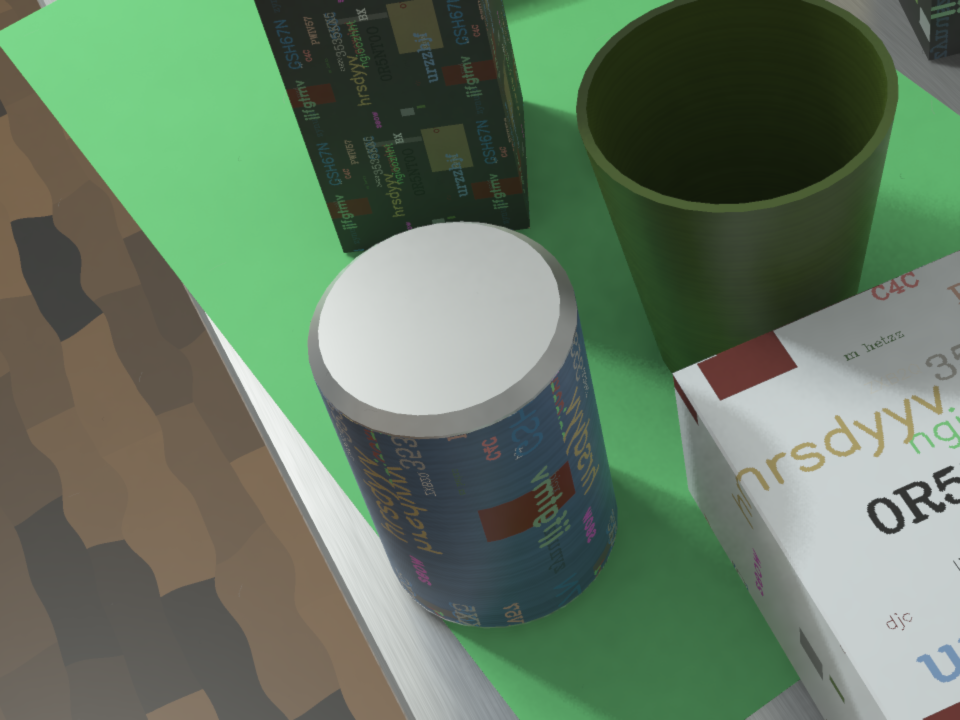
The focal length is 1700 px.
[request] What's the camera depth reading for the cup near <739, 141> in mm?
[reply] 553 millimeters
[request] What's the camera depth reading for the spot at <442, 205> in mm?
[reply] 606 millimeters
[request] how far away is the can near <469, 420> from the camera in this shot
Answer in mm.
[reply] 434 millimeters
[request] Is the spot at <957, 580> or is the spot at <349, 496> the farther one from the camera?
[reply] the spot at <349, 496>
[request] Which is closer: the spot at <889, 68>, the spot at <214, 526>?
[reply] the spot at <889, 68>
